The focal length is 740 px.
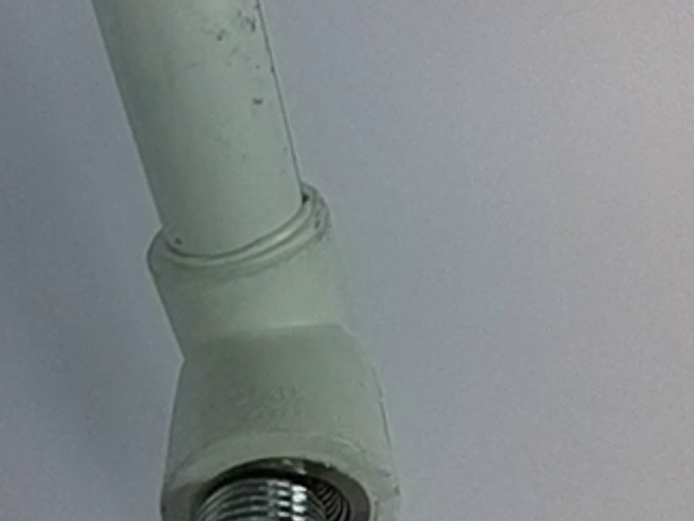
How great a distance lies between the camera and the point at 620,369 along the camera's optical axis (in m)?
0.54

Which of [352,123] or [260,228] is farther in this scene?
[352,123]

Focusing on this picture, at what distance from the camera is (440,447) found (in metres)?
0.54

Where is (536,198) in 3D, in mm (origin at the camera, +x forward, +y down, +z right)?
(505, -43, 133)

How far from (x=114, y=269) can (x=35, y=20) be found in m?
0.18

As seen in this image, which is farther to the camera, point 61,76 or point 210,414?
point 61,76

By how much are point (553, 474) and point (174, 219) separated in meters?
0.51

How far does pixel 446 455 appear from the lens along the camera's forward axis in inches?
21.17

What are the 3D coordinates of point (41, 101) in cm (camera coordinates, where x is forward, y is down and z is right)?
(44.8, -10.5, -19.9)

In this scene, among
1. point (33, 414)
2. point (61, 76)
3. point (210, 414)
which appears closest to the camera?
point (210, 414)

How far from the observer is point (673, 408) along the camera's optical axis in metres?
0.56

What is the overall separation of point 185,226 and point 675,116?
48.8 cm

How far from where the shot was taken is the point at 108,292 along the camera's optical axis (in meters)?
0.48

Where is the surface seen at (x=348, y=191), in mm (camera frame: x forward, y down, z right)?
(487, -45, 1)

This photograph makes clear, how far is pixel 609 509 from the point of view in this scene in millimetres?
570

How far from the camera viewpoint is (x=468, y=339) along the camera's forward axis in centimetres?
52.0

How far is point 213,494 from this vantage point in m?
0.10

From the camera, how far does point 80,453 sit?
0.50 metres

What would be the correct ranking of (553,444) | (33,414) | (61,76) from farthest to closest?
(553,444)
(33,414)
(61,76)

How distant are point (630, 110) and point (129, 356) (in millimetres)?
396

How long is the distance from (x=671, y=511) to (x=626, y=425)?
0.357 ft

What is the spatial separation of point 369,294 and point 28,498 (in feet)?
0.99

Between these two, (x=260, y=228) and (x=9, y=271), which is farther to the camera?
(x=9, y=271)
